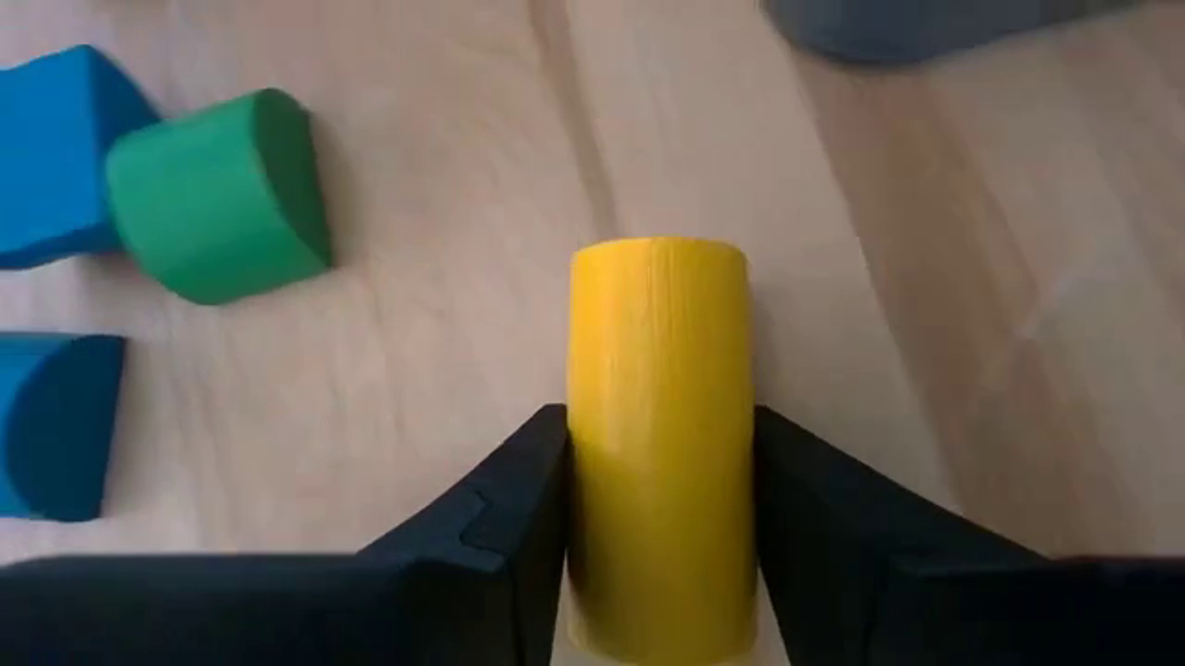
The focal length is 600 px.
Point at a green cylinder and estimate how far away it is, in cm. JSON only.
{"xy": [212, 174], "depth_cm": 10.4}
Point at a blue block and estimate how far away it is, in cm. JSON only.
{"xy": [76, 104], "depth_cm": 11.0}
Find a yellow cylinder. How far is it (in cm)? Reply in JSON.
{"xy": [660, 343], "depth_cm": 8.5}
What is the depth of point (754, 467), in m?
0.09
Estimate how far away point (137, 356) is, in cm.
12.4
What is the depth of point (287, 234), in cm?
10.9
